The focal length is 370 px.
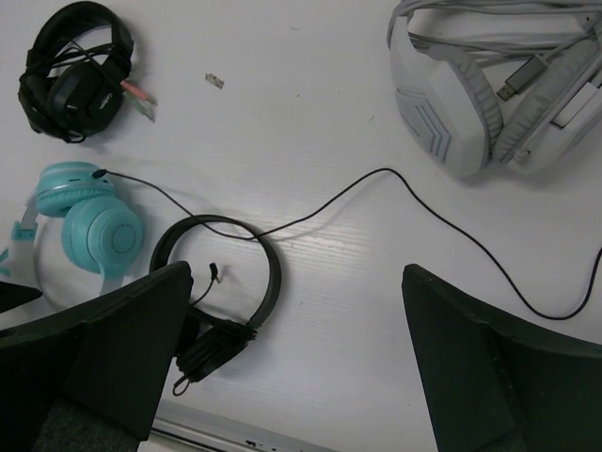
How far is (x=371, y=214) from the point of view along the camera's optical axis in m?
0.38

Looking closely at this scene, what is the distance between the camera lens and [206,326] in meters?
0.41

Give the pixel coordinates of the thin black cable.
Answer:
(376, 171)

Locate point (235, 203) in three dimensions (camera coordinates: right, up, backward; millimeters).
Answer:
(-85, 22, -426)

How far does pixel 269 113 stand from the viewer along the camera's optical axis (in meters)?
0.43

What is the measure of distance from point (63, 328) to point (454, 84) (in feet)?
0.96

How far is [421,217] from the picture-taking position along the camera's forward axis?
36.8cm

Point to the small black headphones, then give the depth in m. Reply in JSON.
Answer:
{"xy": [216, 349], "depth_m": 0.349}

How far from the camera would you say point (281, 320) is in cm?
39.4

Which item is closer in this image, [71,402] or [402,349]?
[71,402]

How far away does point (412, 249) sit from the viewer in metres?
0.37

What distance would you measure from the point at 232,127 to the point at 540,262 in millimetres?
354

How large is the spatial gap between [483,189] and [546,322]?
0.433 feet

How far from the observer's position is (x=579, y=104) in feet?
0.83

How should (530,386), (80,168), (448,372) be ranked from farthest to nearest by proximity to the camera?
1. (80,168)
2. (448,372)
3. (530,386)

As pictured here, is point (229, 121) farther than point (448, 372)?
Yes

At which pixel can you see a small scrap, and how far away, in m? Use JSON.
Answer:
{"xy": [214, 82], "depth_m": 0.455}

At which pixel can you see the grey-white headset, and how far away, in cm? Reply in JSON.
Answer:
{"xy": [480, 85], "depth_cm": 28.2}

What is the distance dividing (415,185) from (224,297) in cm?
23.9

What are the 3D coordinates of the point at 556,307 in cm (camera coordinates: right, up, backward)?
(22.1, -7.5, -32.7)

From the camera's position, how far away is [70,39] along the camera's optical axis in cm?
52.4
